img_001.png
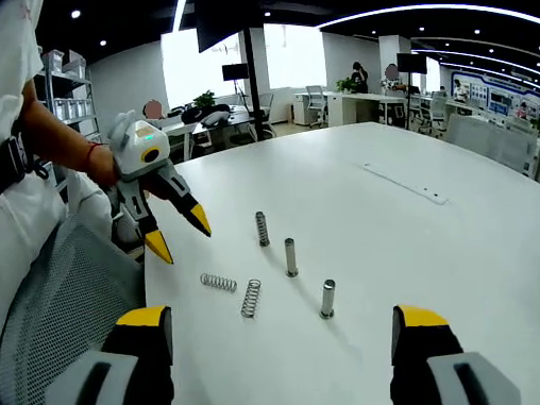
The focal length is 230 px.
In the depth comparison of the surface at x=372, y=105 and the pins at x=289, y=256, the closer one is the pins at x=289, y=256.
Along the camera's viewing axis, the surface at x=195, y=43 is 3.55 m out.
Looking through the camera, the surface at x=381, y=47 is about 4.38 m away.
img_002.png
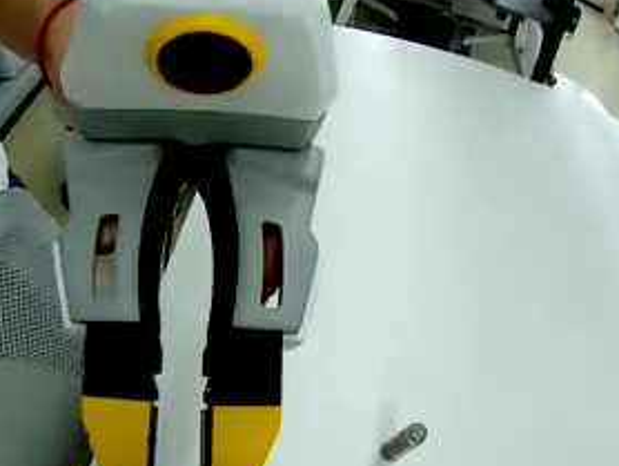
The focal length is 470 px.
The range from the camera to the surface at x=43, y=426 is 0.28 m.
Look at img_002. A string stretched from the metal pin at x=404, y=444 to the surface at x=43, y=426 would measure 0.26 m.
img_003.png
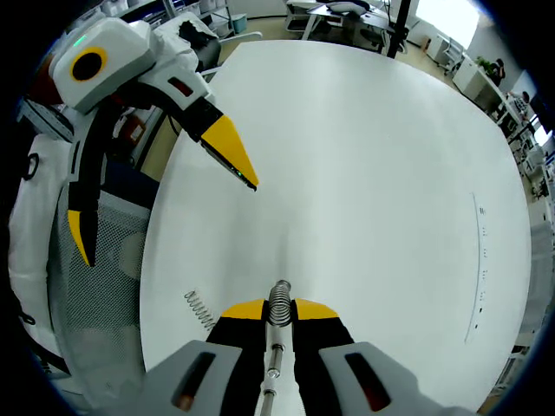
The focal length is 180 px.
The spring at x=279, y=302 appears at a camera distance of 0.11 m.
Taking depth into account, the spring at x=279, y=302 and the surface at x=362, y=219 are 0.15 m apart.
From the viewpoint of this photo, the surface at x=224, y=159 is 0.10 m away.
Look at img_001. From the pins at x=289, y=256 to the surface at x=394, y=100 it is 3.95 m.
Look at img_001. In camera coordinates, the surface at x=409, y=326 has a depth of 0.10 m.
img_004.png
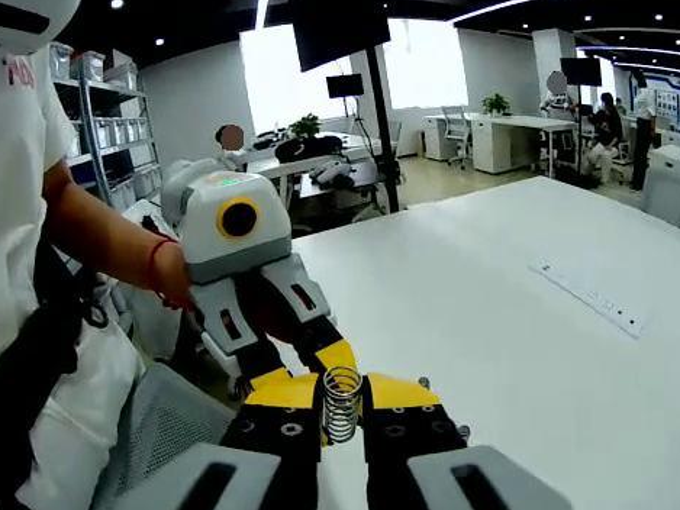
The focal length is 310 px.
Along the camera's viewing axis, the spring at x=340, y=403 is 0.11 m out.
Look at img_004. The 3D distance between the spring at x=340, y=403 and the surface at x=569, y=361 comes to 0.40 m.
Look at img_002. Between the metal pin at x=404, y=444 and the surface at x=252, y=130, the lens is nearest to the surface at x=252, y=130.
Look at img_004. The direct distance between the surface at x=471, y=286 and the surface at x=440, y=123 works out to 4.49 m.
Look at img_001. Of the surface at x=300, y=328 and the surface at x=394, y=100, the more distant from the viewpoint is the surface at x=394, y=100.
